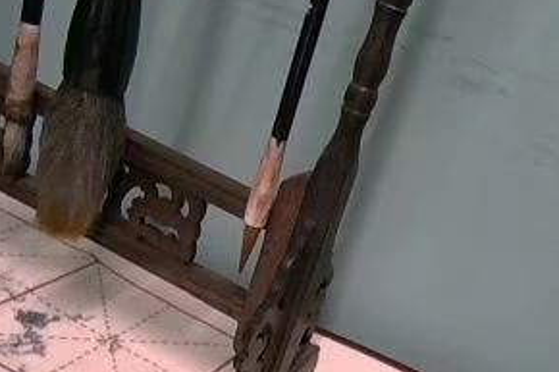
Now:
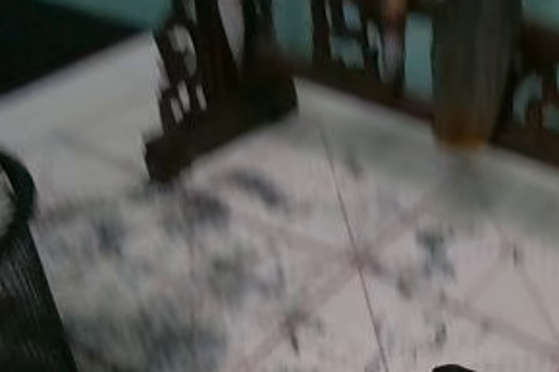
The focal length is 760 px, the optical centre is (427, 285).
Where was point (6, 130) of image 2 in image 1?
out of view
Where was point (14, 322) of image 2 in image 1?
out of view
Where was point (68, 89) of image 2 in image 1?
out of view
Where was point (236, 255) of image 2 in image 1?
out of view
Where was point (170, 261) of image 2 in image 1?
out of view
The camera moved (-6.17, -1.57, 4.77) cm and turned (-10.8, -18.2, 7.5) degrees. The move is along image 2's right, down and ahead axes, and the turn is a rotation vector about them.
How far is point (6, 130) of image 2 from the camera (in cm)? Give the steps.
Same point in image 1: out of view, so can't triangulate
Depth by eye ≈ 33.9 cm
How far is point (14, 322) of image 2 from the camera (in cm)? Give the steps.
Same point in image 1: out of view, so can't triangulate
Depth by eye ≈ 20.1 cm
